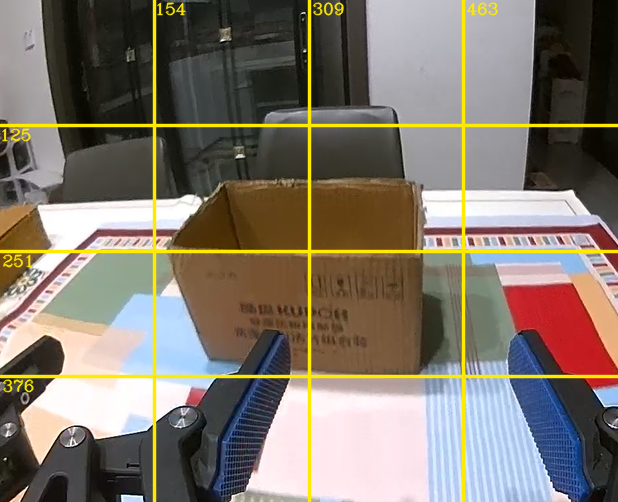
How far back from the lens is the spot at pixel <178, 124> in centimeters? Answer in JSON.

{"answer_cm": 173.6}

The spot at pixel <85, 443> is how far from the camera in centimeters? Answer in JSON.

{"answer_cm": 7.5}

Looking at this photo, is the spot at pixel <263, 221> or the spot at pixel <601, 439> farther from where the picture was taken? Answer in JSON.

{"answer": "spot at pixel <263, 221>"}

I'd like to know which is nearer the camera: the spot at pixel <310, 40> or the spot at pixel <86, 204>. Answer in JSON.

{"answer": "spot at pixel <86, 204>"}

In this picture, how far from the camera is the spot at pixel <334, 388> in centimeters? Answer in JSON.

{"answer_cm": 38.6}

